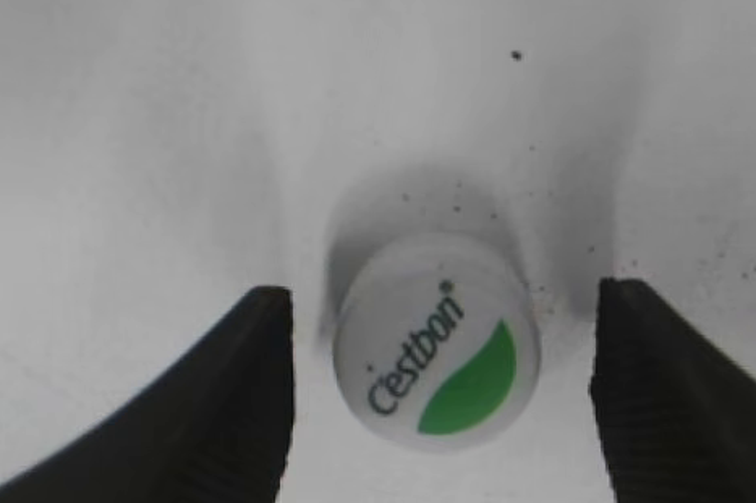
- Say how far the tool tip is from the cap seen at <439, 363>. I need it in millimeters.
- 9 mm
